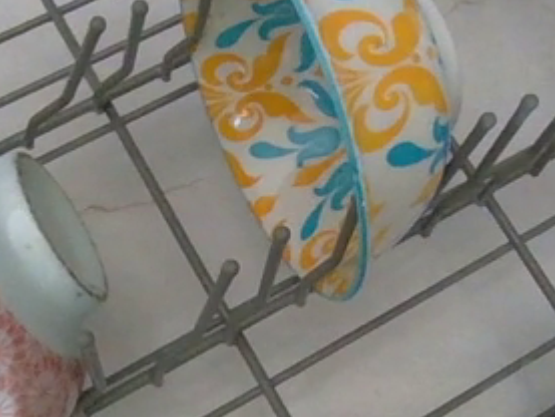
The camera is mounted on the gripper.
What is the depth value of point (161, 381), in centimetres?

27.3cm

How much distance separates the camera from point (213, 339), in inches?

11.2in

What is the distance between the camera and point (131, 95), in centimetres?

34.6cm

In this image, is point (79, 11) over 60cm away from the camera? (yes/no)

no

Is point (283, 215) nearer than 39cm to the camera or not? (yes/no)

yes

